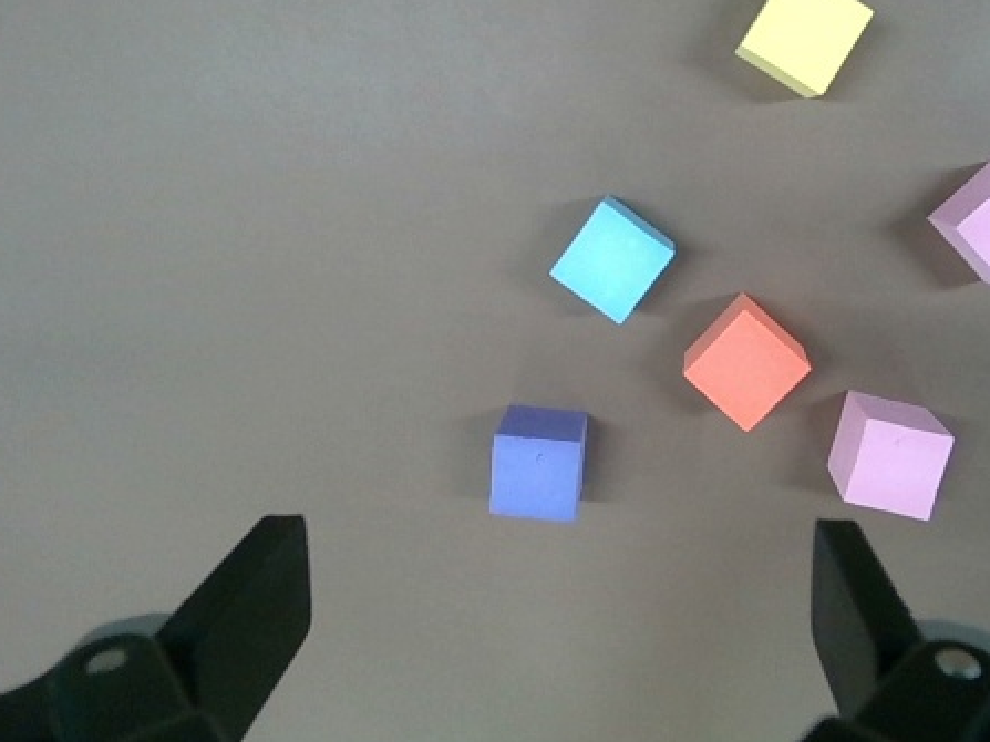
Q1. If the end effector wanted to touch the blue block at (619, 255), how should it shift along each of its own axes?
A1. 0.013 m to the right / 0.019 m up / 0.408 m forward

Q2. what's the forward distance to the orange block at (747, 362) from the fingertips along the tool axis
a. 0.405 m
b. 0.185 m
A2. a. 0.405 m

Q3. The orange block at (747, 362) right of the gripper?
a. No
b. Yes
A3. b. Yes

